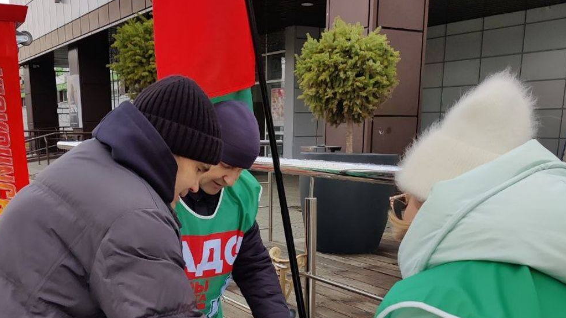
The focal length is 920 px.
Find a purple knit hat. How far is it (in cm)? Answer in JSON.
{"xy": [238, 133], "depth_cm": 266.1}
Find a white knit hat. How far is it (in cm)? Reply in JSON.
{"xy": [470, 135], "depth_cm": 200.3}
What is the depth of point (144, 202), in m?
2.10
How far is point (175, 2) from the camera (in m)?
2.75
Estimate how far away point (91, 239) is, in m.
2.08
